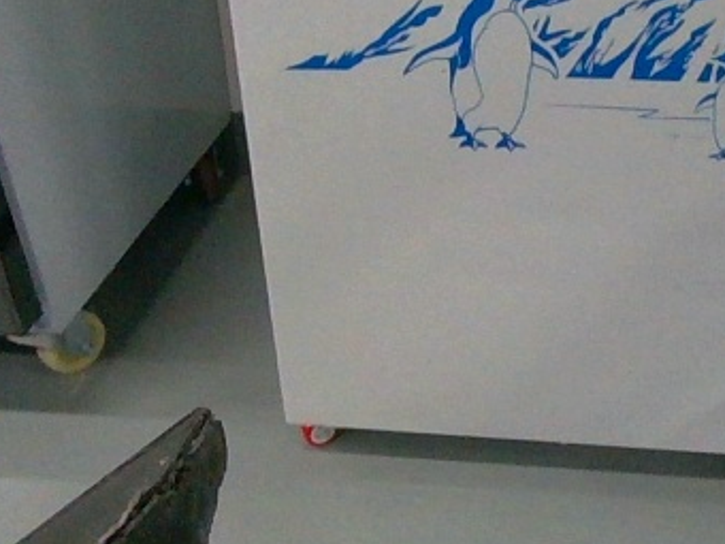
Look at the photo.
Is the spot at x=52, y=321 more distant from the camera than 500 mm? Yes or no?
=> Yes.
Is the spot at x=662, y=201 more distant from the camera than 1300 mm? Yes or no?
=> No.
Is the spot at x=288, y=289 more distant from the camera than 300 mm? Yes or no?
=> Yes.
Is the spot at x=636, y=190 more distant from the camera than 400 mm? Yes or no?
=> Yes.
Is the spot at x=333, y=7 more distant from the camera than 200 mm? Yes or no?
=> Yes.
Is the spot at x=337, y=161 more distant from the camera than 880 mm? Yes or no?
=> No.
